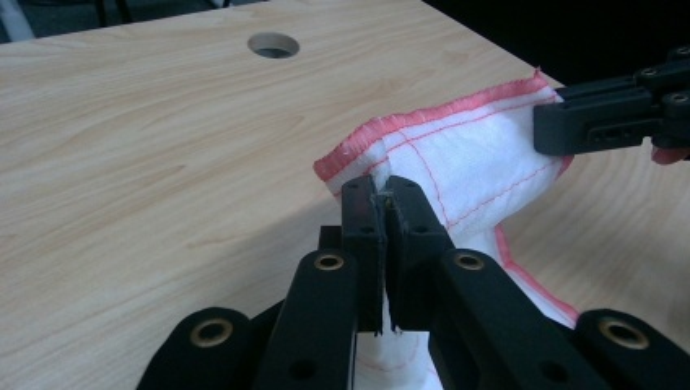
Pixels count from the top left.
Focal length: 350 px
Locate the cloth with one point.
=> (456, 155)
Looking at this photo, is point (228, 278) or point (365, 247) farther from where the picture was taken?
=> point (228, 278)
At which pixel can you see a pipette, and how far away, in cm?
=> not in the image
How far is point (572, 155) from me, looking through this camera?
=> 16.5 cm
